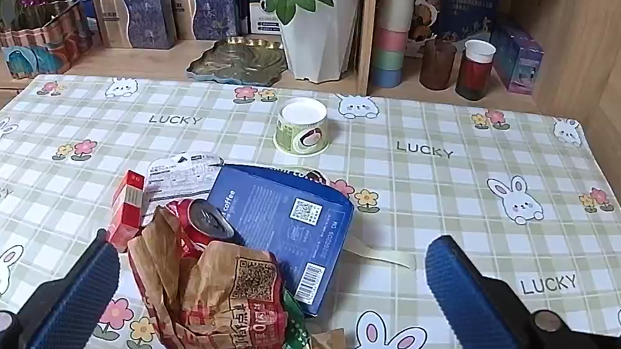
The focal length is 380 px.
How far off is the blue coffee box from whoever took this picture, in inches? Number only.
14.5

Estimate the camera's range to the crumpled brown paper bag. Report lengths in inches. Number only.
11.6

To grasp the green-white paper cup, what opening width is needed, in inches? Number only.
2.9

Camera-wise, the green-white paper cup or the red can, which is closer?
red can

Estimate the true distance between the checked tablecloth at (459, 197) and the green-white paper cup at (302, 125). Report lengths in inches. Number only.
9.6

